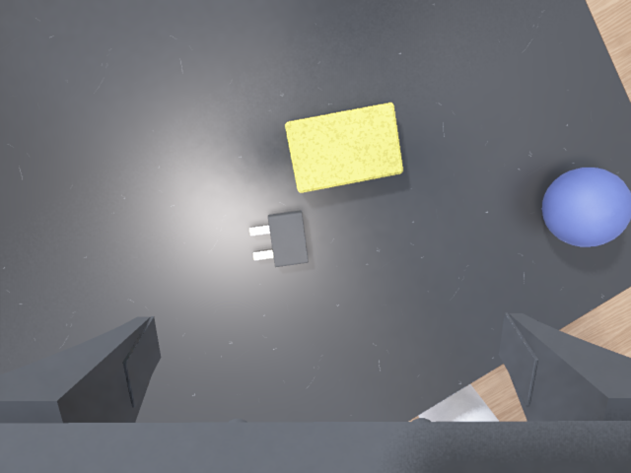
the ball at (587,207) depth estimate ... 0.378 m
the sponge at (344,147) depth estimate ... 0.390 m
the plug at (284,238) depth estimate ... 0.413 m
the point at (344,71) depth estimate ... 0.401 m
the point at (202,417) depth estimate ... 0.456 m
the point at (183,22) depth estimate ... 0.383 m
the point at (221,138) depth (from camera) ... 0.404 m
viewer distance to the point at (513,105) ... 0.418 m
